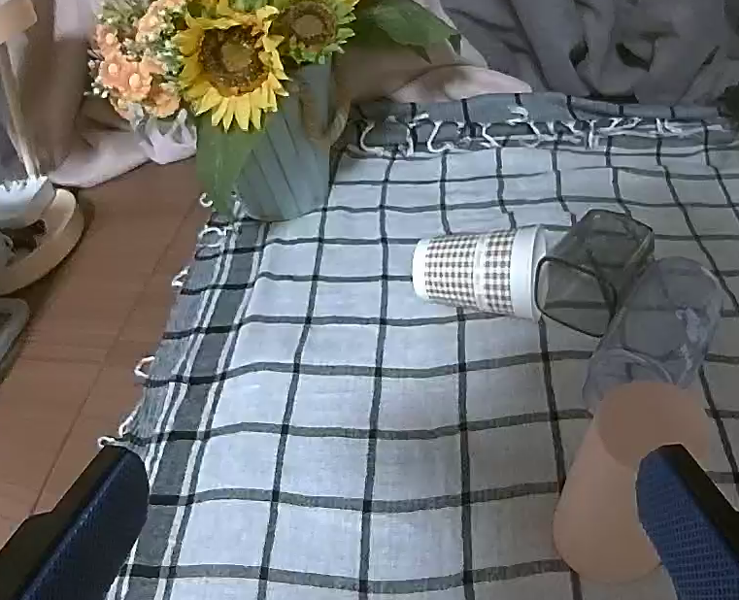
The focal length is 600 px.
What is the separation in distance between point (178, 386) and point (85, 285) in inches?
8.23

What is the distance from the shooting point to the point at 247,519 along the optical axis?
353 mm

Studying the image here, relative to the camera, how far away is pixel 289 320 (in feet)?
1.58

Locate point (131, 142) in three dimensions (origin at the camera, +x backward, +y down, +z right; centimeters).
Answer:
(-75.0, -21.2, -32.6)

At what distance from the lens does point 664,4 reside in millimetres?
505

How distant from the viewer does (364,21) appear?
531 mm

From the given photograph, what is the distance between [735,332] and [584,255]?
0.472 ft

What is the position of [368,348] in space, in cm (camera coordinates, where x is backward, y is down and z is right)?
(-44.9, 3.6, -0.1)

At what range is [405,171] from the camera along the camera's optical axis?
25.18 inches

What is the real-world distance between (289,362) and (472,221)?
0.739 feet

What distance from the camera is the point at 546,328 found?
44.0 cm

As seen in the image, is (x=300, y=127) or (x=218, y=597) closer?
(x=218, y=597)

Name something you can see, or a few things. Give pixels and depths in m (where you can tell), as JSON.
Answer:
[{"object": "white dotted paper cup", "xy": [477, 271], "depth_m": 0.425}, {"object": "smoky grey cup", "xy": [598, 268], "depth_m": 0.406}, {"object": "sunflower vase", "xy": [273, 166], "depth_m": 0.547}, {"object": "pink cup", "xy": [613, 486], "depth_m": 0.243}, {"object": "clear bluish cup", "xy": [656, 326]}, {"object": "checked cloth", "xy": [360, 448], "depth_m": 0.384}]

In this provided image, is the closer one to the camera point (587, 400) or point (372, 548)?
point (372, 548)

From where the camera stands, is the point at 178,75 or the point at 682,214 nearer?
the point at 178,75

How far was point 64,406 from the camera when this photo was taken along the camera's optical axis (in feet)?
1.47

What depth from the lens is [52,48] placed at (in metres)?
0.67

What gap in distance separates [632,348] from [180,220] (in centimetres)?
48.8
